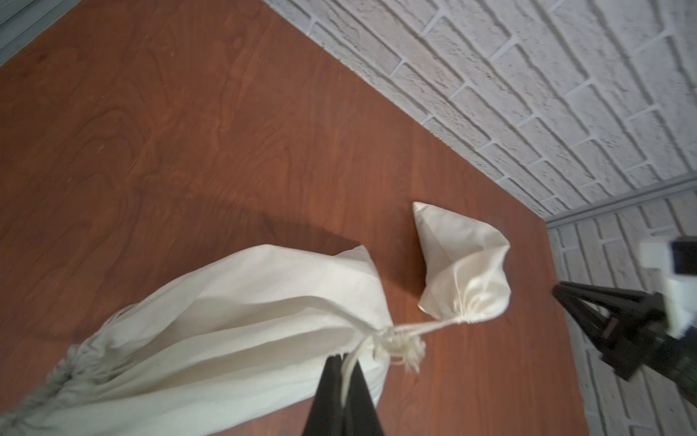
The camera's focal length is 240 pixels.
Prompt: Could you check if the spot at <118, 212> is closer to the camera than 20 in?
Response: Yes.

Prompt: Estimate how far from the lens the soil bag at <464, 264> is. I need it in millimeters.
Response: 344

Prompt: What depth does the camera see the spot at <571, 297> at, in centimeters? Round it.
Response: 34

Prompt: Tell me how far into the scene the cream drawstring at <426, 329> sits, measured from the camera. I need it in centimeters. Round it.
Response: 38

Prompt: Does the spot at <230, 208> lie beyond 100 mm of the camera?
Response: Yes.

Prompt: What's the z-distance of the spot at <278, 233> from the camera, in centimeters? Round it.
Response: 32

